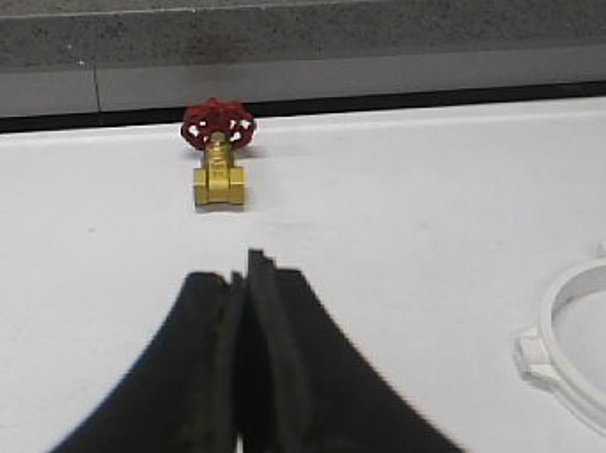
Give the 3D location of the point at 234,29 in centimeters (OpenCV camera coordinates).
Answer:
(-4.7, -13.7, 59.1)

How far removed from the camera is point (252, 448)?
0.115 metres

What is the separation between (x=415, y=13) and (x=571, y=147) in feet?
0.474

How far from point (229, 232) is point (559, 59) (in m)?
0.285

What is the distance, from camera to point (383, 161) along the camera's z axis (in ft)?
1.996

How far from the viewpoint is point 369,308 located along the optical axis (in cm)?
50.4

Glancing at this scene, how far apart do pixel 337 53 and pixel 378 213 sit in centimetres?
12.7

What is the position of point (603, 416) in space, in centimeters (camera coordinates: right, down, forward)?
(14.2, 8.9, 44.2)

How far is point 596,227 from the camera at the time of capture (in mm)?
561

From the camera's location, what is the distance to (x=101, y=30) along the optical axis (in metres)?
0.578

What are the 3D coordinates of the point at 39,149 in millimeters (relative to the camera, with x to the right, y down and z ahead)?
(-189, -55, 611)

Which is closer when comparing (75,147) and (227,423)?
(227,423)

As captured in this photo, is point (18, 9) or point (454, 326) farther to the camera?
point (18, 9)

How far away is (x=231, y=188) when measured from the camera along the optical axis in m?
0.556

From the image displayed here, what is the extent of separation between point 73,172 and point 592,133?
0.369 metres

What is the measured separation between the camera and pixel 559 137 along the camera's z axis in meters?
0.632

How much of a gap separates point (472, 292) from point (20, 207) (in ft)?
0.951

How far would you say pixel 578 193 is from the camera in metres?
0.584

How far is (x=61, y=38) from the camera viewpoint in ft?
1.893

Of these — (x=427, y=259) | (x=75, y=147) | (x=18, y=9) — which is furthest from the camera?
(x=75, y=147)

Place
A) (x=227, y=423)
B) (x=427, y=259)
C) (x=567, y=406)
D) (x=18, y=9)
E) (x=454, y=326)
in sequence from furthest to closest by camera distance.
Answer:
(x=18, y=9) > (x=427, y=259) > (x=454, y=326) > (x=567, y=406) > (x=227, y=423)

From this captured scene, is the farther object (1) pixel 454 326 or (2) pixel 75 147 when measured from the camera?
(2) pixel 75 147

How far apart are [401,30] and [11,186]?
291mm
